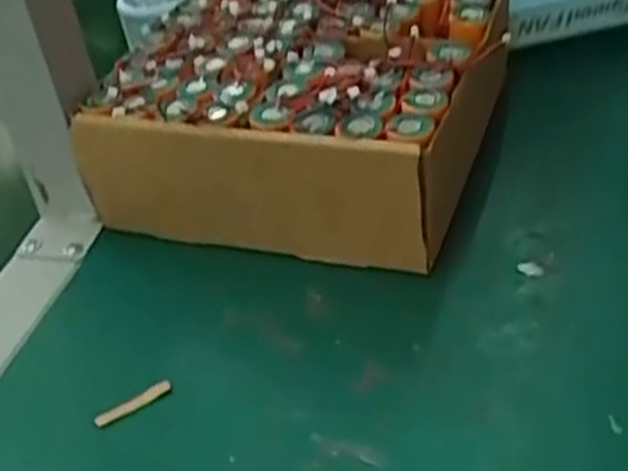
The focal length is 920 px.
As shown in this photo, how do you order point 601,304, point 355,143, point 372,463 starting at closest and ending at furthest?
point 372,463 → point 355,143 → point 601,304

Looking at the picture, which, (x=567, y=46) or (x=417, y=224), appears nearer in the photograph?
(x=417, y=224)

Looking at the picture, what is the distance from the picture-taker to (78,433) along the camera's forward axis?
1.273 ft

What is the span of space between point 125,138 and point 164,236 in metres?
0.064

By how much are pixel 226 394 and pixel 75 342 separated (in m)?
0.081

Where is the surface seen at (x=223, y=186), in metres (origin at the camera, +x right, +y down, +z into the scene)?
(-0.044, -0.024, 0.448)

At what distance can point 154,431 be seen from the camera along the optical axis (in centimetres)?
38.7

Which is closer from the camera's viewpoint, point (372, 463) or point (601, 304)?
point (372, 463)

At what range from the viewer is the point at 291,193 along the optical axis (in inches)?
17.13

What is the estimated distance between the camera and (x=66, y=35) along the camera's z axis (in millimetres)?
476

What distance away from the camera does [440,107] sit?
0.424m

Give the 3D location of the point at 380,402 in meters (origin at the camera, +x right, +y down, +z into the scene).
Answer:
(0.028, 0.070, 0.389)

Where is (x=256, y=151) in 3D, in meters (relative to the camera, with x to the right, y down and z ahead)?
(-0.027, -0.038, 0.425)

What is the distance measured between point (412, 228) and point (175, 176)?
0.120 m

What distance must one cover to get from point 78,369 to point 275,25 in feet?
0.707

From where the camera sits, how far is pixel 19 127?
47.5cm

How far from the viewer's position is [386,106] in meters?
0.431

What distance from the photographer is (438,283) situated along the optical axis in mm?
435

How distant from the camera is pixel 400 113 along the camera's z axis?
422 mm

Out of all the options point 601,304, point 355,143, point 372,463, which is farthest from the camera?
point 601,304

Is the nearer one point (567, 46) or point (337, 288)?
point (337, 288)

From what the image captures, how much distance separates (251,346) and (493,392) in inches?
4.30

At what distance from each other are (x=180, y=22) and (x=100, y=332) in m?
0.192
